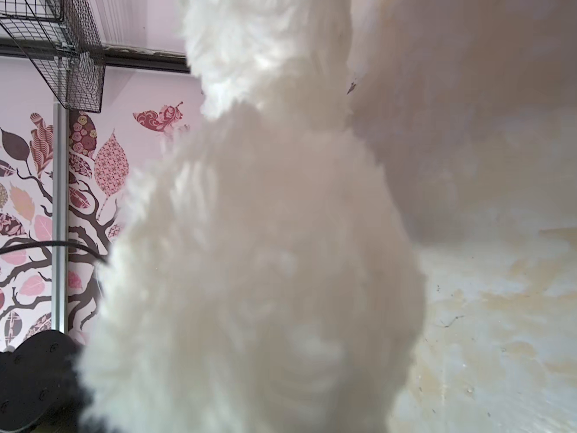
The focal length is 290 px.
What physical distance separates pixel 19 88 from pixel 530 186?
3.181 feet

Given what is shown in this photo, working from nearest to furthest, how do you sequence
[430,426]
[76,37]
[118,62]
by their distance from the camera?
1. [430,426]
2. [76,37]
3. [118,62]

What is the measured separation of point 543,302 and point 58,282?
0.833 m

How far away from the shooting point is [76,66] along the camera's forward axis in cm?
63.5

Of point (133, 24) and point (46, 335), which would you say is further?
point (133, 24)

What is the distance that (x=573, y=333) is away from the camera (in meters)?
0.163

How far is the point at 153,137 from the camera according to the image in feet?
2.489

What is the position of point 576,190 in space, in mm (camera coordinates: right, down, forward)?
(124, -12, 158)

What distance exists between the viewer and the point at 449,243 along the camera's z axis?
213 mm

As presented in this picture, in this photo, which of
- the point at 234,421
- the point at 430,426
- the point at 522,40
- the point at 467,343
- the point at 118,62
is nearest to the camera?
the point at 234,421

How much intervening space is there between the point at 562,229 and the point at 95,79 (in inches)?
33.65

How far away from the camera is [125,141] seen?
726mm

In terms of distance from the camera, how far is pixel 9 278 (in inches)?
23.88

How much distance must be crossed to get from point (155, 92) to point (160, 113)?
2.27 inches

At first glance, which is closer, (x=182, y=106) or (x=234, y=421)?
(x=234, y=421)

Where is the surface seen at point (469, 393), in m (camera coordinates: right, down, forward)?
(0.104, 0.098, 0.207)

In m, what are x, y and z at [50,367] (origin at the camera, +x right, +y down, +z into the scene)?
(-0.161, 0.097, 0.176)

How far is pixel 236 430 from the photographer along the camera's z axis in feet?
0.203

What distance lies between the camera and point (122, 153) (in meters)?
0.723

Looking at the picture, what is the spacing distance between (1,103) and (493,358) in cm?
99.1

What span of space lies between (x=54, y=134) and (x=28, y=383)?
2.303 ft

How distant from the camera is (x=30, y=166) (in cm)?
62.7
